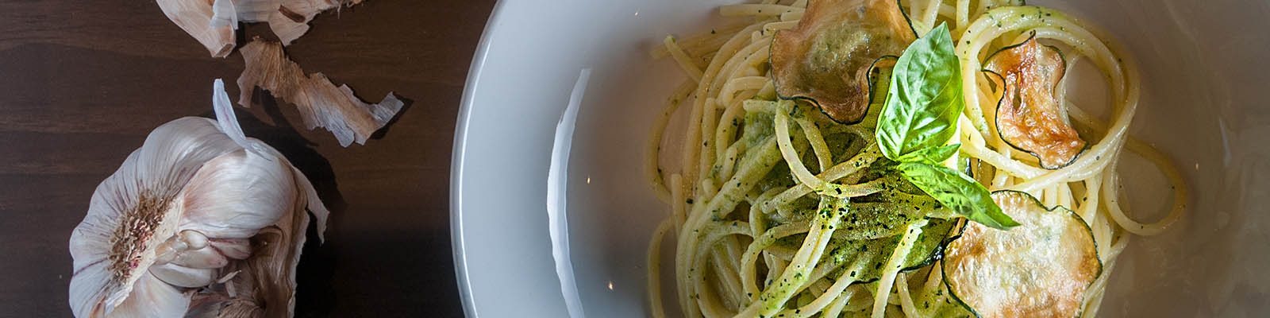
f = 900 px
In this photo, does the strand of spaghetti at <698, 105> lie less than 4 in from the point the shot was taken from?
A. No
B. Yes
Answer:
A
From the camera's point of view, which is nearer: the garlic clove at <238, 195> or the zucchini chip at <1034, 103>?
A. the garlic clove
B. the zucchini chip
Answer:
B
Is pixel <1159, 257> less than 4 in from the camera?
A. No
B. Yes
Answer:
A
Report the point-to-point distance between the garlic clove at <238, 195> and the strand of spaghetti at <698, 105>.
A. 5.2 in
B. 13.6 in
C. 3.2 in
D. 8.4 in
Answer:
A
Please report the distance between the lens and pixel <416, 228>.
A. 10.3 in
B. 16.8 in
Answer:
A
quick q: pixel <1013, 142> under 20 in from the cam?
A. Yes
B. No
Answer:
A
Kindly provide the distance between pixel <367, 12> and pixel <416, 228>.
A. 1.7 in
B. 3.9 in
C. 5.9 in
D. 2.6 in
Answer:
D
